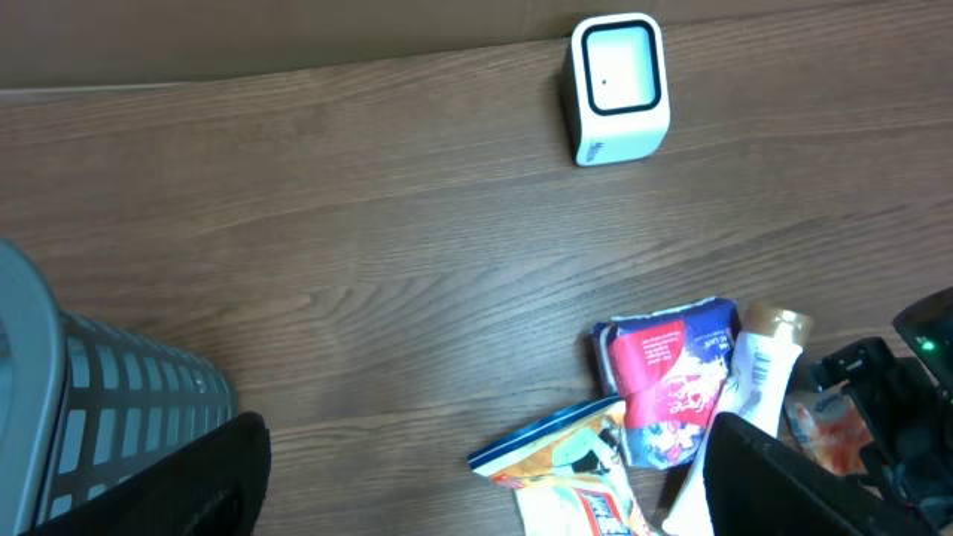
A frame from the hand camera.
<question>Relative to my gripper, is the basket at <110, 410> on the left or the right?
(1) right
(2) left</question>
<answer>2</answer>
<question>Compute the distance along the gripper's forward axis from the finger tips to the basket at <110, 410>.
(1) 40 centimeters
(2) 12 centimeters
(3) 21 centimeters
(4) 6 centimeters</question>
<answer>2</answer>
